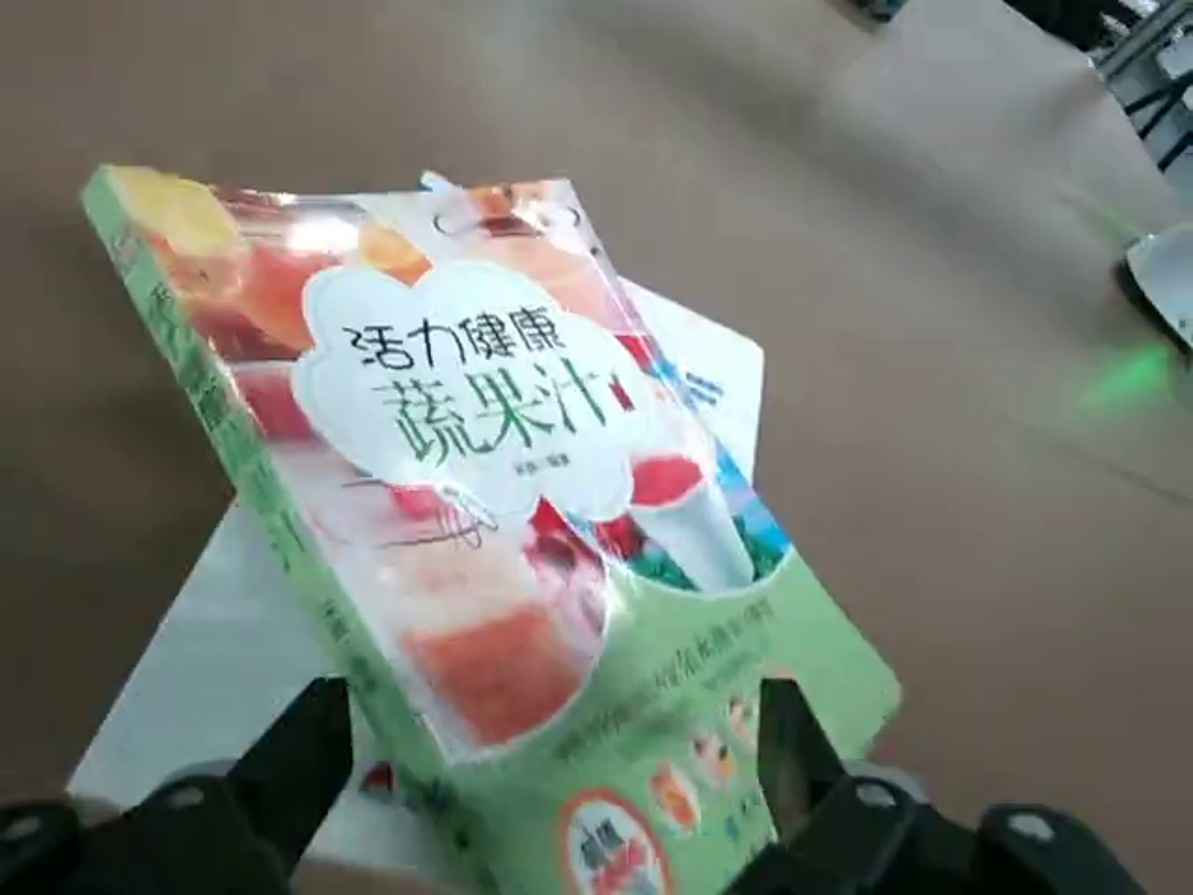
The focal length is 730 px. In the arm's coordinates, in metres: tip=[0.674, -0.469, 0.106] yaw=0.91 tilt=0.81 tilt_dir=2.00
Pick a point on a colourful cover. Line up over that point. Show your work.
Colourful cover: at (552, 592)
Where the gripper would land: (511, 723)
Offset right in the image ≈ 0.010 m
Offset up in the image ≈ 0.037 m
Image right, in the arm's axes = (cos(yaw), sin(yaw)) = (cos(0.91), sin(0.91)) = (0.614, 0.790)
Image up, in the arm's axes = (-sin(yaw), cos(yaw)) = (-0.790, 0.614)
Move = offset right × image right + offset up × image up = 0.010 × (0.614, 0.790) + 0.037 × (-0.790, 0.614) = (-0.023, 0.031) m
New position = tip + move = (0.674, -0.469) + (-0.023, 0.031) = (0.651, -0.438) m
Length of the move = √((-0.023)² + 0.031²) = 0.039 m
Lined up to begin with (within 0.02 m)? 0.039 ≥ 0.02, so no
